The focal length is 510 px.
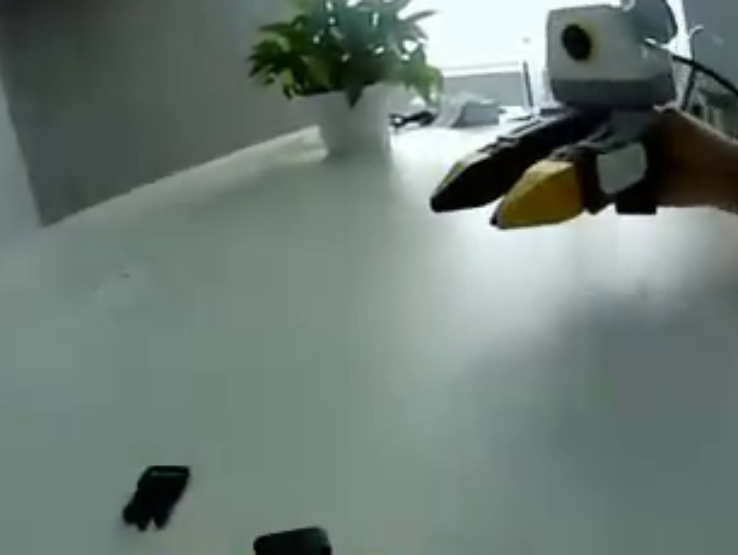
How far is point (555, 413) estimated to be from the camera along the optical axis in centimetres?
19.6

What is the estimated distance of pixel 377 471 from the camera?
17.8 cm

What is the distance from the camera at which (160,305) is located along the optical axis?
0.363 meters

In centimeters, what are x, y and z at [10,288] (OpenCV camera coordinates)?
(-41.5, 0.4, 49.3)

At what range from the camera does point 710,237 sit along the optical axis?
1.184 feet

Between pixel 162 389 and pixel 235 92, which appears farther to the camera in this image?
pixel 235 92

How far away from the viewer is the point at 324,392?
0.231 metres

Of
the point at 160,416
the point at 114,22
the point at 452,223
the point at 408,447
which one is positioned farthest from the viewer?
the point at 114,22

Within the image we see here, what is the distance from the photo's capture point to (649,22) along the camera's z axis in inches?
9.49

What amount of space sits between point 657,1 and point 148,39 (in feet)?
9.463

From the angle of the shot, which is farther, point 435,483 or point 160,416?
point 160,416

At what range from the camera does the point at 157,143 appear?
271.2 centimetres

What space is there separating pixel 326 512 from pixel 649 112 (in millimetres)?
275

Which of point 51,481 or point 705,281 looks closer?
point 51,481

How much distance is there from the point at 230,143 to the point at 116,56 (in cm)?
93.2

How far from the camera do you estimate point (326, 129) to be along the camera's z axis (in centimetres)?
93.8

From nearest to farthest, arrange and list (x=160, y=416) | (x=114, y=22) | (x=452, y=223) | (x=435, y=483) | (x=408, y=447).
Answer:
1. (x=435, y=483)
2. (x=408, y=447)
3. (x=160, y=416)
4. (x=452, y=223)
5. (x=114, y=22)

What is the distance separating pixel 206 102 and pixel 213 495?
2718 mm

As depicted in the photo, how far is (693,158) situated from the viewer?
27.2cm

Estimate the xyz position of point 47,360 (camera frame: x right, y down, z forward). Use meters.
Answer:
(-0.219, 0.054, 0.298)

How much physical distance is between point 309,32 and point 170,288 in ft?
2.168

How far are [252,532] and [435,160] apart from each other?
70.5 cm

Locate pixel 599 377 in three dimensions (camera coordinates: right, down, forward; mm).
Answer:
(106, 42, 213)
